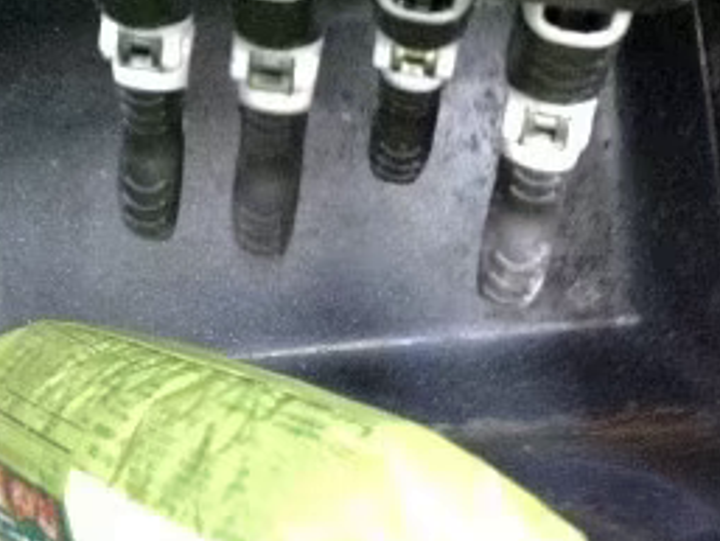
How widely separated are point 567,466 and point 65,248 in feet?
0.702

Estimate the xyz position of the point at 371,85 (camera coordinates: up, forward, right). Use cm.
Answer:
(6.7, 37.0, 0.4)

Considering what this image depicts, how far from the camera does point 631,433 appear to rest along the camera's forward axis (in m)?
0.309

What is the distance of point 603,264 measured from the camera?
1.190ft

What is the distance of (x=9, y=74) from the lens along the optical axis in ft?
1.267

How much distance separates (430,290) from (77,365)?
205 millimetres

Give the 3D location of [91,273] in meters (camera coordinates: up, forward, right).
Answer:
(-0.002, 0.389, -0.104)

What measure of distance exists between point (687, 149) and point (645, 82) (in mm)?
29

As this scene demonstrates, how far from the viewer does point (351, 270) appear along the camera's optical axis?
37.7 centimetres

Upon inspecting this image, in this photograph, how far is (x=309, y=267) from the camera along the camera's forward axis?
14.93 inches

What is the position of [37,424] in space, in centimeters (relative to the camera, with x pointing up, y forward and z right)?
(-2.8, 17.8, -5.7)

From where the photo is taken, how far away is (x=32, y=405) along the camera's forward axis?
18.4 cm

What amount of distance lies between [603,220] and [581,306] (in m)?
0.032

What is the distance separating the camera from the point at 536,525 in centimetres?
14.5

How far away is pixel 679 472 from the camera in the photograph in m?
0.250

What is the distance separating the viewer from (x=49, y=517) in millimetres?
169
